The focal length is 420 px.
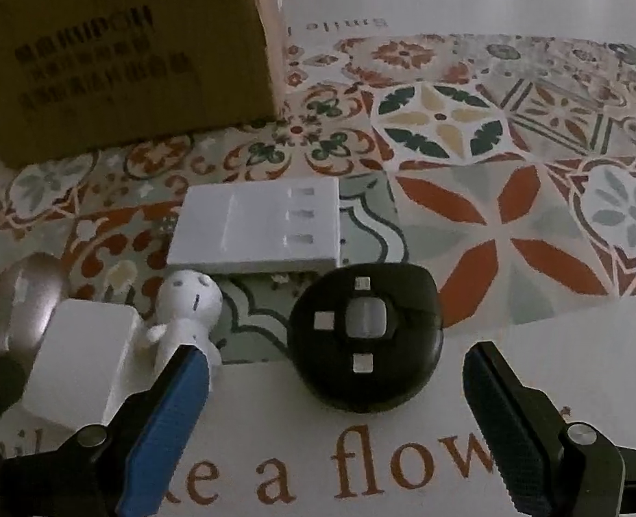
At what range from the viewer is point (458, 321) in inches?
6.32

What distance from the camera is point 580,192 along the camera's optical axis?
0.198m

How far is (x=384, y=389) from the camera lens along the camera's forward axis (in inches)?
5.01

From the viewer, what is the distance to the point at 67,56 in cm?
20.1

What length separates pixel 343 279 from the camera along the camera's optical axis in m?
0.149

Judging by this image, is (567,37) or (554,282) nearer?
(554,282)

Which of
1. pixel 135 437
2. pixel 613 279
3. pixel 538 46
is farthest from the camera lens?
pixel 538 46

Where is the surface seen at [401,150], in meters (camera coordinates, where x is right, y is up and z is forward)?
(0.047, 0.061, 0.230)

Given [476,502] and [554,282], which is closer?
[476,502]

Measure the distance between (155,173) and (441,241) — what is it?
6.63 inches

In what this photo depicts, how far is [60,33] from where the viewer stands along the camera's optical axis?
0.617 ft

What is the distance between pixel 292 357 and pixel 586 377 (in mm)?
114

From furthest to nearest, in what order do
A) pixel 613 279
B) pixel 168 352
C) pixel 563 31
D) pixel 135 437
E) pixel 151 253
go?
1. pixel 563 31
2. pixel 151 253
3. pixel 613 279
4. pixel 168 352
5. pixel 135 437

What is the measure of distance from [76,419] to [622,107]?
1.259 ft

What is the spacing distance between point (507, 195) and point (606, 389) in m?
0.110

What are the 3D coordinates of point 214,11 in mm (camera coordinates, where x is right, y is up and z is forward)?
(-56, 130, 192)

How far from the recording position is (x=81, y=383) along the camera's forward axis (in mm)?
134

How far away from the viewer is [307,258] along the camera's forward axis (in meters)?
0.169

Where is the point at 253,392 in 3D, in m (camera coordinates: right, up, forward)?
(-0.024, -0.050, 0.152)

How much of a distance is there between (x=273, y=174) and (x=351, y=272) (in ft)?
0.317

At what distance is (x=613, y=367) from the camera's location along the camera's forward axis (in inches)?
5.39

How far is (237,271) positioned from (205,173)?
0.286 ft

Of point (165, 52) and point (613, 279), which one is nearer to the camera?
point (613, 279)
